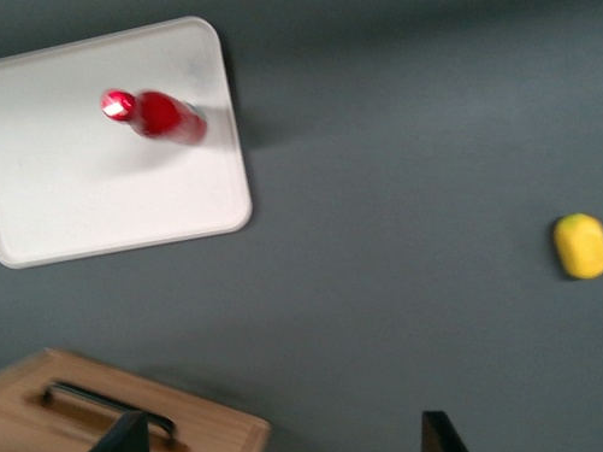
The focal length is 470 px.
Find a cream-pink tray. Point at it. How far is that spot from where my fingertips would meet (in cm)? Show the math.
Where the fingertips would meet: pixel (280, 420), depth: about 15.5 cm
Cream-pink tray: pixel (52, 201), depth: about 62.8 cm
Ahead = object depth - fingertip depth = 62.8 - 15.5 = 47.3 cm
Right of the fingertips: about -34.0 cm
Down from the fingertips: about -13.3 cm
Total distance = sqrt(ahead^2 + right^2 + down^2) = sqrt(47.3^2 + (-34.0)^2 + (-13.3)^2) = 59.8 cm
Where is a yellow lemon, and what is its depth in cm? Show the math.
Position in the image: (584, 245)
Opposite edges: (573, 213), (592, 279)
Apparent size = sqrt((592 - 573)^2 + (279 - 213)^2) = 69 px
Physical size: about 8.3 cm
Depth = focal length * physical size / apparent size = 470 * 8.3 / 69 = 56.5 cm
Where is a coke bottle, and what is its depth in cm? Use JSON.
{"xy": [155, 113], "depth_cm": 45.3}
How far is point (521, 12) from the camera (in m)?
0.54
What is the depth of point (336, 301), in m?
0.62
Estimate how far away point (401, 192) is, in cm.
58.8
